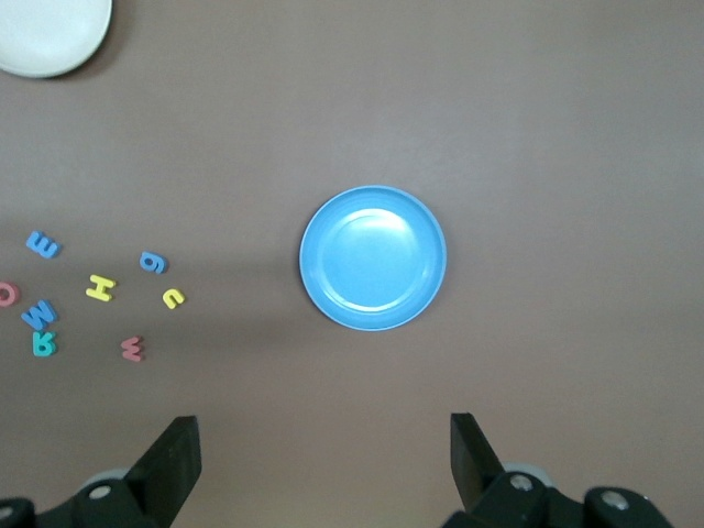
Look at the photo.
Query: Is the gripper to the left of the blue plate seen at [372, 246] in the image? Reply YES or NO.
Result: YES
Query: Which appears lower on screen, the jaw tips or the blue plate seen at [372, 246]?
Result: the jaw tips
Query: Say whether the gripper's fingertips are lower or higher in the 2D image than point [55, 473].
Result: higher
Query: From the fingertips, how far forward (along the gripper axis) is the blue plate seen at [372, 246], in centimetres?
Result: 43.4
